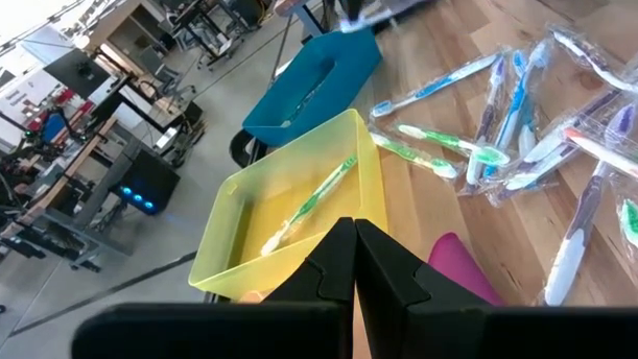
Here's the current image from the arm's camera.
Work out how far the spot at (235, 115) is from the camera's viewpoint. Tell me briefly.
The spot at (235, 115) sits about 410.6 cm away.
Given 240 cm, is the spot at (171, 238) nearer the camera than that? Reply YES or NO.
NO
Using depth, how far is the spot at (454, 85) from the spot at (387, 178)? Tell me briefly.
~16.7 cm
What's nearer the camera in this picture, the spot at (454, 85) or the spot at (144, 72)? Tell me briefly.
The spot at (454, 85) sits closer.
